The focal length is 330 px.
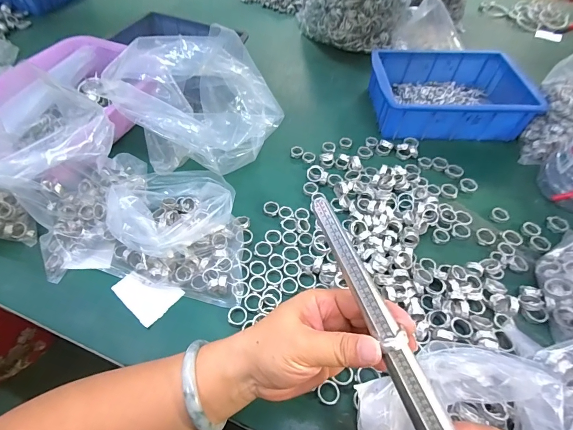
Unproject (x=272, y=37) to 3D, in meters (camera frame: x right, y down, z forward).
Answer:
(-0.037, -0.417, 0.778)

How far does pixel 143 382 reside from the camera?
245mm

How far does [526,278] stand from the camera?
1.420 ft

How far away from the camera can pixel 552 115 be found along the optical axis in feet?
1.769

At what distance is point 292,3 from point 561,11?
64.5cm

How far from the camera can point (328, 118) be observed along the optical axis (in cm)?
61.7

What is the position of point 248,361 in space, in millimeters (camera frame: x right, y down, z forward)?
(-28, 105, 235)

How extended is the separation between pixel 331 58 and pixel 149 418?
2.377ft

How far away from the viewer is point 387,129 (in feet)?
1.874

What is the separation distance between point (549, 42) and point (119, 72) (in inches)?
36.30

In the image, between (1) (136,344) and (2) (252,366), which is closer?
(2) (252,366)

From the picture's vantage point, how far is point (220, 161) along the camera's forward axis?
48.7 centimetres

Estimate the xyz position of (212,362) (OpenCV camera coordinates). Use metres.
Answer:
(-0.057, 0.111, 0.246)

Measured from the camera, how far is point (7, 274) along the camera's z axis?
38.1cm

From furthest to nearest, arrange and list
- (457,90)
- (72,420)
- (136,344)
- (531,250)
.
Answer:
(457,90), (531,250), (136,344), (72,420)

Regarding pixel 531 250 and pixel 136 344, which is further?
pixel 531 250

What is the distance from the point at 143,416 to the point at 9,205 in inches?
13.32

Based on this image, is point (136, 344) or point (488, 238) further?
point (488, 238)

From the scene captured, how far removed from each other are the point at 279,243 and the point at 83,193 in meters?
0.282

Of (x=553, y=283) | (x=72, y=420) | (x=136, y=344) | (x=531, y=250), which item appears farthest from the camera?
(x=531, y=250)

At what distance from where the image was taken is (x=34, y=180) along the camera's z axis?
1.080ft

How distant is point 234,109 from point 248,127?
3.0cm

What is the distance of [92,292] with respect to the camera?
0.375 metres
